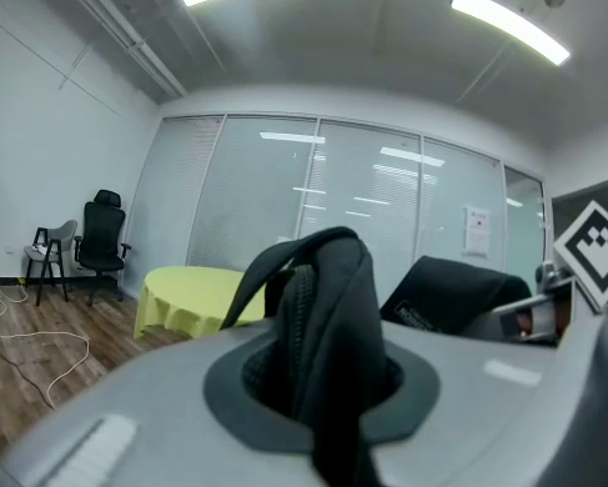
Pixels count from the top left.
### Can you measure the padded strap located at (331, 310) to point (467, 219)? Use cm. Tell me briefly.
Best guess: 224 cm.

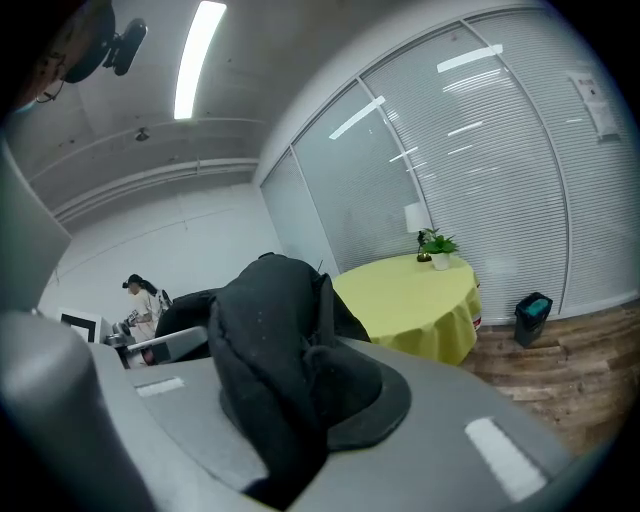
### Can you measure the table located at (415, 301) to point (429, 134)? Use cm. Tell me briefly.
Best guess: 118 cm.

